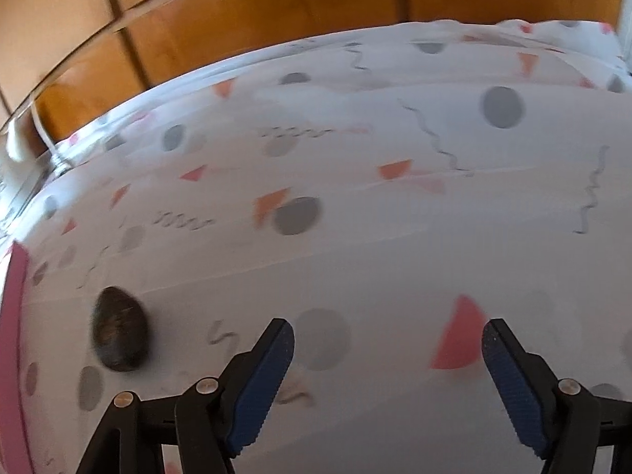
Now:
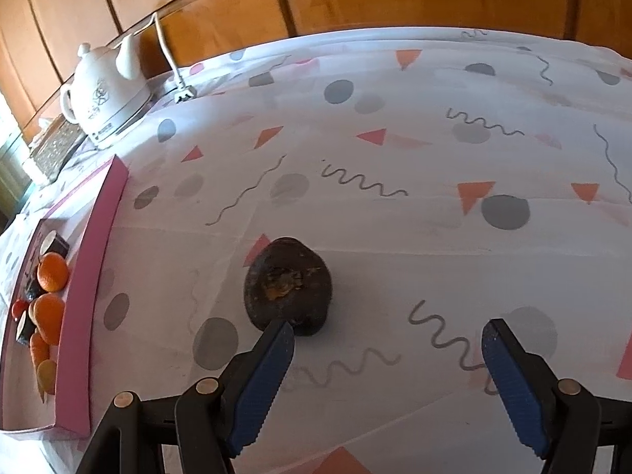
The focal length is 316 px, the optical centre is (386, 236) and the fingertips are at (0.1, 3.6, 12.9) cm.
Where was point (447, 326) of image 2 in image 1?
[240, 341]
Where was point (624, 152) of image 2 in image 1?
[443, 117]
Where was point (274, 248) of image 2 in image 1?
[102, 298]
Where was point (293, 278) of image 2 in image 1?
[114, 320]
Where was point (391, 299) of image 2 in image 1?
[195, 324]
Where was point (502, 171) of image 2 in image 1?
[305, 174]
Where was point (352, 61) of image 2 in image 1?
[181, 105]
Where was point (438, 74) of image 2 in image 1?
[255, 96]
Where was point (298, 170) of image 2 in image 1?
[138, 222]
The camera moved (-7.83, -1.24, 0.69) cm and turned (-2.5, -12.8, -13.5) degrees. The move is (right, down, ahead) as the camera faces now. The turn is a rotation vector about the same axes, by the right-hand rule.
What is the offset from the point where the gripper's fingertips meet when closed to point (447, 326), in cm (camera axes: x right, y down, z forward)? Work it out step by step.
Match in image 1: (240, 341)
Lens distortion: too large to triangulate
Depth ≈ 14.5 cm
Right of the camera ≈ 2.9 cm
Down from the camera ≈ 4.3 cm
From the fingertips = (right, down, depth) − fingertips = (2.9, 4.3, 14.5) − (0.1, 3.6, 12.9) = (2.8, 0.7, 1.6) cm
Between the fingers? maybe
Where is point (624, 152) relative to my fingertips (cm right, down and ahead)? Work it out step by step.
Match in image 1: (443, 117)
Lens distortion: too large to triangulate
Depth ≈ 18.6 cm
Right of the camera ≈ 18.4 cm
Down from the camera ≈ -6.5 cm
From the fingertips = (right, down, depth) − fingertips = (18.4, -6.5, 18.6) − (0.1, 3.6, 12.9) = (18.3, -10.1, 5.7) cm
Between the fingers? no
